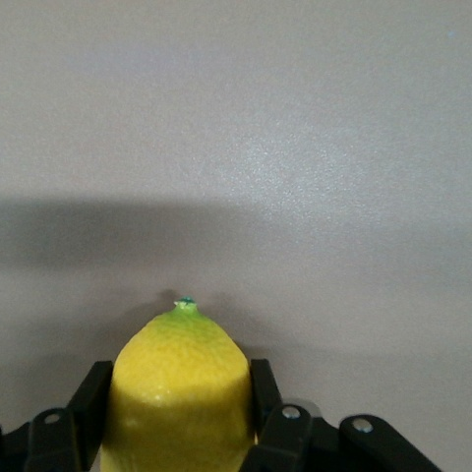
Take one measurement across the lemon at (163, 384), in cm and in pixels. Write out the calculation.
Actual size ≈ 5.1 cm
Endpoints: (111, 384), (250, 384)
Apparent size = 250 - 111 = 139 px
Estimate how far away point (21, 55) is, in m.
0.161
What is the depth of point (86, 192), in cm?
16.7
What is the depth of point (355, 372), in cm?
17.7
